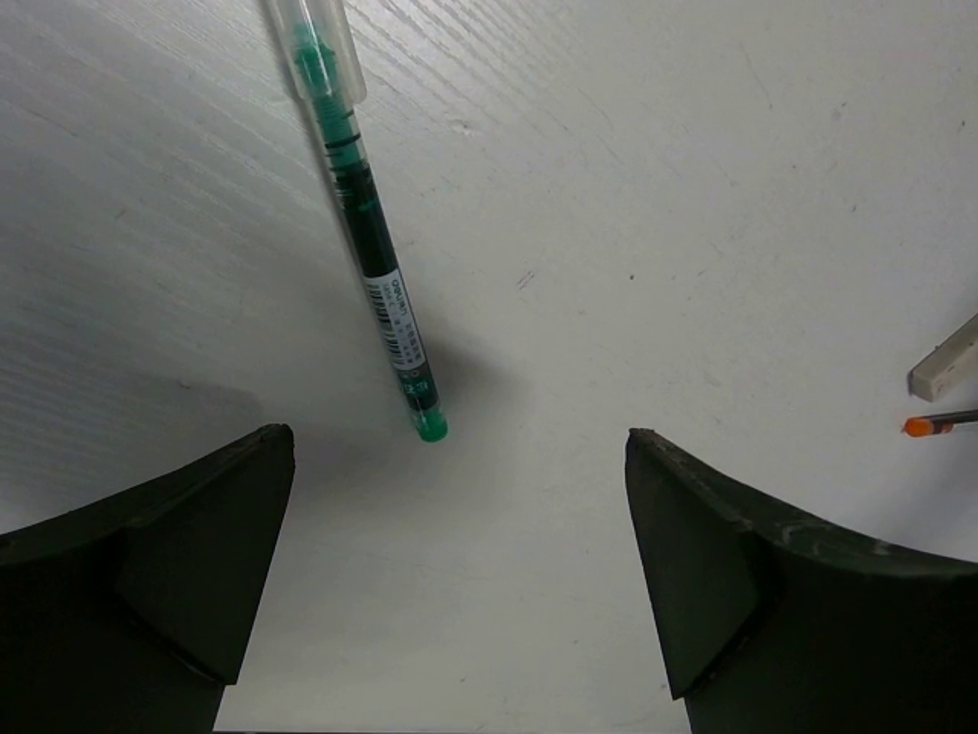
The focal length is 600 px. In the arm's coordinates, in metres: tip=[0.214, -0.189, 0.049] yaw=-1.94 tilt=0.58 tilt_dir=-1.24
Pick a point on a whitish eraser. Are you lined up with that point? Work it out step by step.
Whitish eraser: at (952, 360)
Going straight down, the gripper lands at: (412, 384)
Offset right in the picture: about 0.274 m
Offset up in the picture: about -0.054 m (measured parallel to the ground, though from here the point appears above the landing spot)
Picture right, in the arm's axes = (cos(yaw), sin(yaw)) = (cos(-1.94), sin(-1.94)) = (-0.361, -0.933)
Picture up, in the arm's axes = (-sin(yaw), cos(yaw)) = (0.933, -0.361)
Move = offset right * picture right + offset up * picture up = 0.274 * (-0.361, -0.933) + (-0.054) * (0.933, -0.361) = (-0.149, -0.236) m
Goal = tip + move = (0.214, -0.189) + (-0.149, -0.236) = (0.065, -0.425) m
Distance to move = sqrt((-0.149)^2 + (-0.236)^2) = 0.279 m
Lined up (within 0.02 m)? 0.279 >= 0.02, so no
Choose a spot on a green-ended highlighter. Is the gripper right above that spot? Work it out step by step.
Green-ended highlighter: at (310, 26)
Going straight down, the gripper lands at: (412, 384)
Offset right in the picture: about -0.016 m
Offset up in the picture: about 0.089 m
Picture right, in the arm's axes = (cos(yaw), sin(yaw)) = (cos(-1.94), sin(-1.94)) = (-0.361, -0.933)
Picture up, in the arm's axes = (-sin(yaw), cos(yaw)) = (0.933, -0.361)
Move = offset right * picture right + offset up * picture up = -0.016 * (-0.361, -0.933) + 0.089 * (0.933, -0.361) = (0.089, -0.017) m
Goal = tip + move = (0.214, -0.189) + (0.089, -0.017) = (0.303, -0.206) m
Distance to move = sqrt(0.089^2 + (-0.017)^2) = 0.091 m
Lined up (within 0.02 m)? 0.091 >= 0.02, so no
